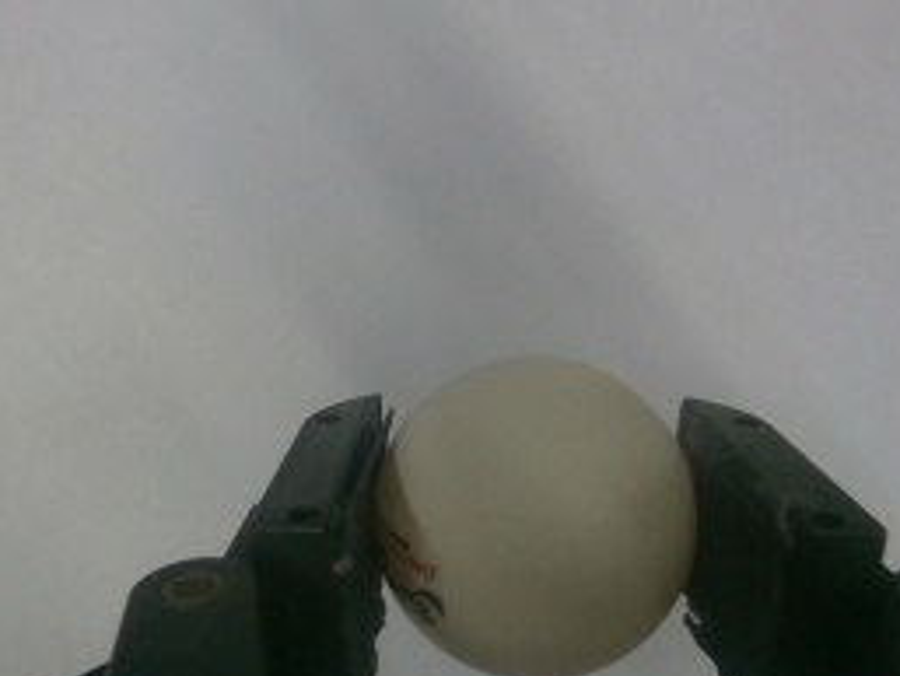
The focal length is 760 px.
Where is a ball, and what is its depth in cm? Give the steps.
Location: (530, 516)
Edges: (379, 520), (695, 520)
Apparent size = 695 - 379 = 316 px
Real size ~ 3.7 cm
Distance from the camera = focal length * real size / apparent size = 760 * 3.7 / 316 = 8.9 cm
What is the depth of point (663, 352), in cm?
24.6
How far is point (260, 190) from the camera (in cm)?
22.2
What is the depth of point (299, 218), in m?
0.22
